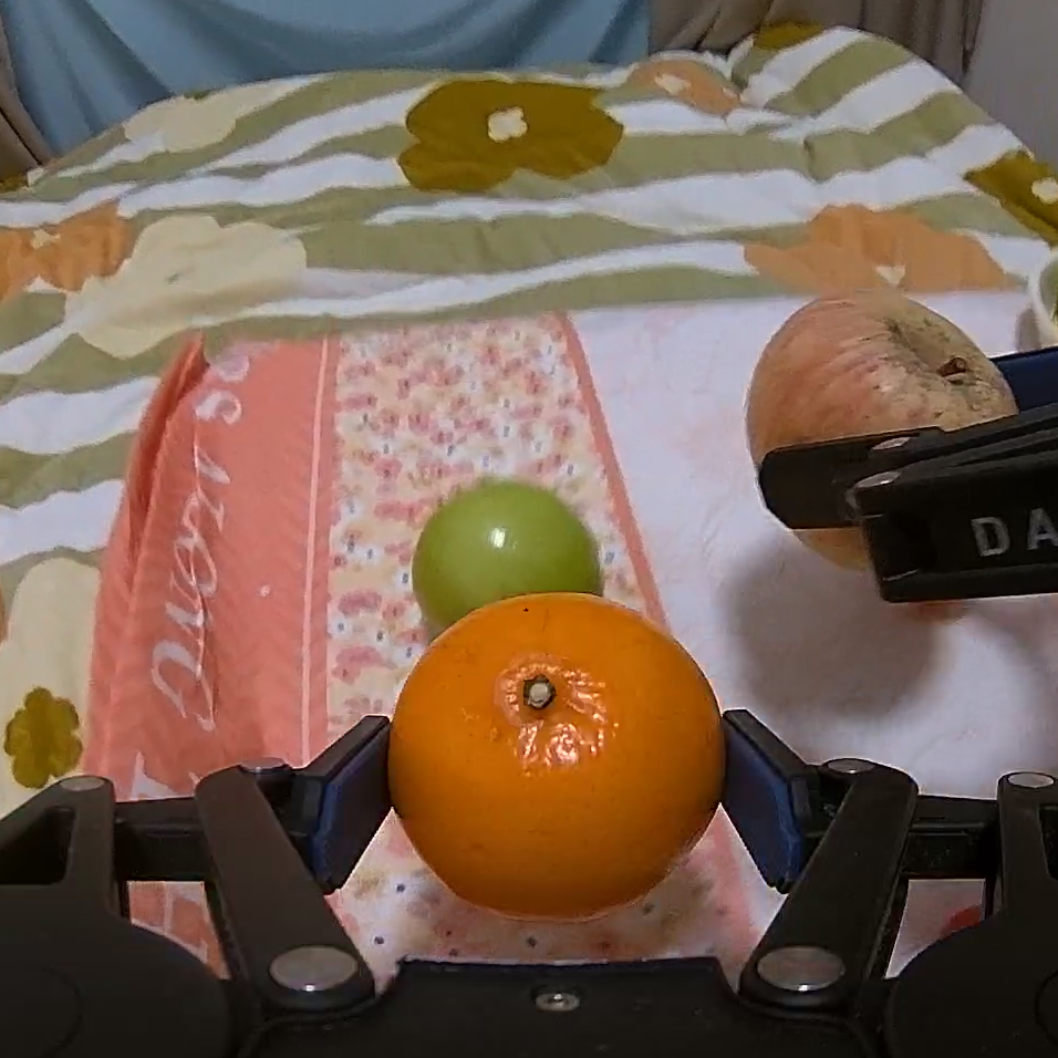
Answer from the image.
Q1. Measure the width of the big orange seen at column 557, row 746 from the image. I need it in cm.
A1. Around 5.5 centimetres

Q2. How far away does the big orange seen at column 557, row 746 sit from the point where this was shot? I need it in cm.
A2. Around 12.2 centimetres

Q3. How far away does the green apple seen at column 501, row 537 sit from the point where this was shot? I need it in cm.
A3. Around 22.6 centimetres

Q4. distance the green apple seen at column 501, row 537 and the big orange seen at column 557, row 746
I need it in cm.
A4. Around 11.0 centimetres

